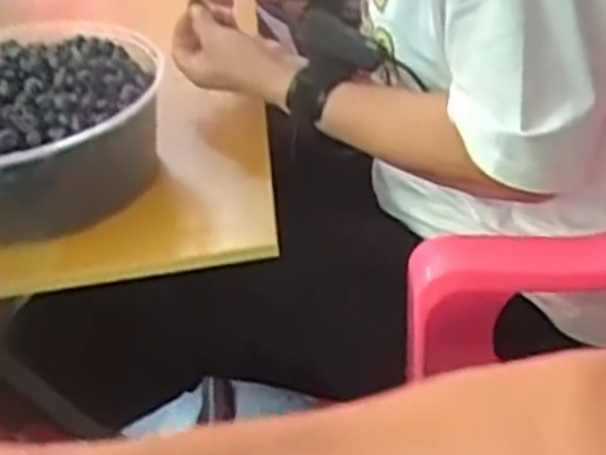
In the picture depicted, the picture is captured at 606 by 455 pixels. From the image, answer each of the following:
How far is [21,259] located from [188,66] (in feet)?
0.794

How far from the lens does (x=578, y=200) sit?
71.5 cm

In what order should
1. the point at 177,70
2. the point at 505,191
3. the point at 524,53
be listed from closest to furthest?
1. the point at 524,53
2. the point at 505,191
3. the point at 177,70

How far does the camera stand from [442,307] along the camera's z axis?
0.702 m

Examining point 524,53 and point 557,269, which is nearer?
point 524,53

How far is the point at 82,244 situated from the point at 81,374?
0.277 meters

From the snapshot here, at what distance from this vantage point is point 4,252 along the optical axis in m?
0.717

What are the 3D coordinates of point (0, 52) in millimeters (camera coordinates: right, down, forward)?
(-253, -149, 797)

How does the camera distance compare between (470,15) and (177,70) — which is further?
(177,70)

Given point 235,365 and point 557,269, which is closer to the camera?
point 557,269

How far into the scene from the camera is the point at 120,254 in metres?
0.699

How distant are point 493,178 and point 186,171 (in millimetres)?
285

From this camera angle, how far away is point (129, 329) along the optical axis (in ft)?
2.910

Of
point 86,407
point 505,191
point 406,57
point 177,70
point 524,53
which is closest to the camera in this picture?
point 524,53

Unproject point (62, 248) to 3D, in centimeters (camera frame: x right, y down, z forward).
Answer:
(-17.8, 1.5, 70.6)

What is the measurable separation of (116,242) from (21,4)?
60.6 centimetres

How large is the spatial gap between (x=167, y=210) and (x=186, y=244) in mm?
51

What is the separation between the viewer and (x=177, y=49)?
86.4cm

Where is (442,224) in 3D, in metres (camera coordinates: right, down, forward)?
(0.126, -0.002, 0.813)

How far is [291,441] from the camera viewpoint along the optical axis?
339 millimetres

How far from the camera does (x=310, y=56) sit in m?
0.771

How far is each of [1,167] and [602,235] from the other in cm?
46.7

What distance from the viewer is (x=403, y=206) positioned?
855mm
